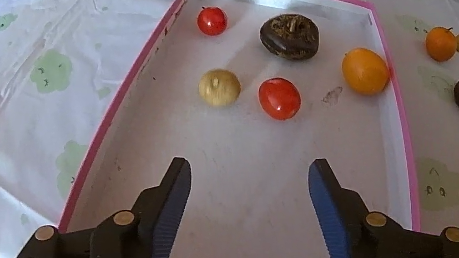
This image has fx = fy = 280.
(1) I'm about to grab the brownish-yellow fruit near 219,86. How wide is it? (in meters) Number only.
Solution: 0.028
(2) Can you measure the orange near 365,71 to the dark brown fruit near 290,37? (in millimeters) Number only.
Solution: 65
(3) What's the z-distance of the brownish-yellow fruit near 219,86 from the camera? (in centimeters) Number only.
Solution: 18.2
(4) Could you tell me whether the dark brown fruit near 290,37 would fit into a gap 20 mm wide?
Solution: No
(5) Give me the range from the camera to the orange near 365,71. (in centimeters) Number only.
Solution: 19.7
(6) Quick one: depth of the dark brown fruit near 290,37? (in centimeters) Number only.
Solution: 21.8
